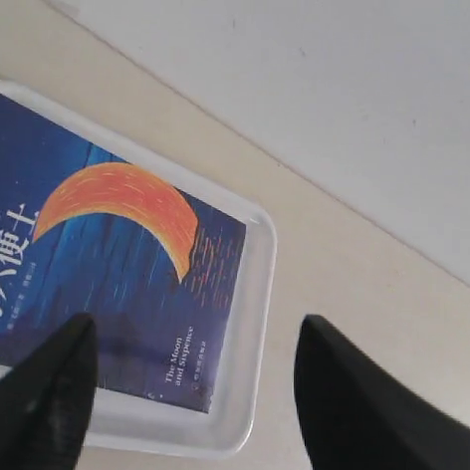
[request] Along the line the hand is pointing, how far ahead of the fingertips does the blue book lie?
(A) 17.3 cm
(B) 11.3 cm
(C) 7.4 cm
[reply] (A) 17.3 cm
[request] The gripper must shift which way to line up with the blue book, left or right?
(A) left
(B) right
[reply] (A) left
